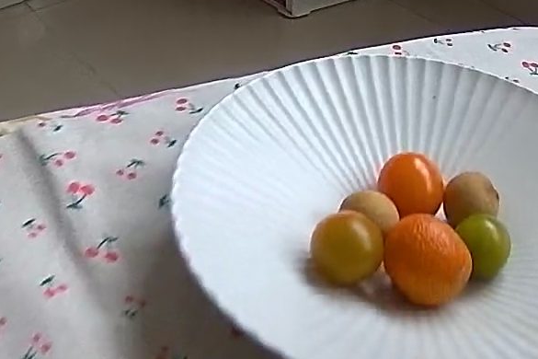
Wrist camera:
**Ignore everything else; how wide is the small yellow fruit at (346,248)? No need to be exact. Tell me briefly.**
I'd say 0.03 metres.

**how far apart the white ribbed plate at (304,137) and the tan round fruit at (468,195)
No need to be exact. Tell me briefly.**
I'd say 0.08 metres.

